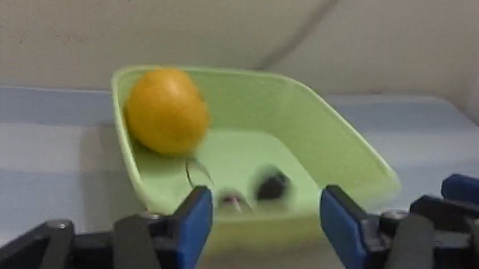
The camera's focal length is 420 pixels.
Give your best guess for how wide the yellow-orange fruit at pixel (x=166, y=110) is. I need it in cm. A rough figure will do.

6 centimetres

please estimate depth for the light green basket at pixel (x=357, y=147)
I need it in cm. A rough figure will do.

31 centimetres or so.

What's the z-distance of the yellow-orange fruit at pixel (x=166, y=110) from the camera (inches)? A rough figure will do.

11 inches or so.

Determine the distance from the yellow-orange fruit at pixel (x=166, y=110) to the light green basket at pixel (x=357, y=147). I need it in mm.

Straight line: 142 millimetres.

